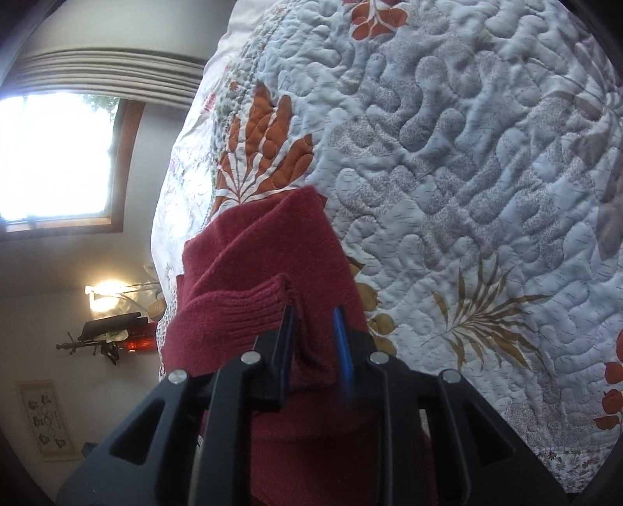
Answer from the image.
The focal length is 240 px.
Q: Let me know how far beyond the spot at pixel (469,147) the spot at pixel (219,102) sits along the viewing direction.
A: about 4.5 inches
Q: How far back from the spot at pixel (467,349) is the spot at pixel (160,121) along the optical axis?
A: about 43.5 inches
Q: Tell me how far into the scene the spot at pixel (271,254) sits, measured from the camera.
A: about 6.2 inches
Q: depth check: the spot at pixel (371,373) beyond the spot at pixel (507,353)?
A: no
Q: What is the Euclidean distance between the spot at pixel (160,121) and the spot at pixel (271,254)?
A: about 70.9 inches
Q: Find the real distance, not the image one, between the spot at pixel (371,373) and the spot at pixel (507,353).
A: about 5.4 inches
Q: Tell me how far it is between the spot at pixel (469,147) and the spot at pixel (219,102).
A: about 10.2 inches
